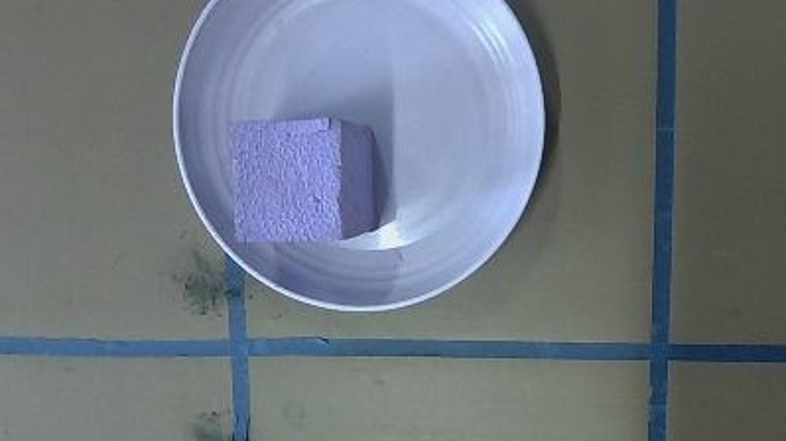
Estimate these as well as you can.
> What's the z-distance of the purple block seen at 304,182 from the camera? [millimetres]
445
> Confirm or deny: the purple block seen at 304,182 is wider than 50 millimeters. Write 1 for yes and 0 for no.
1
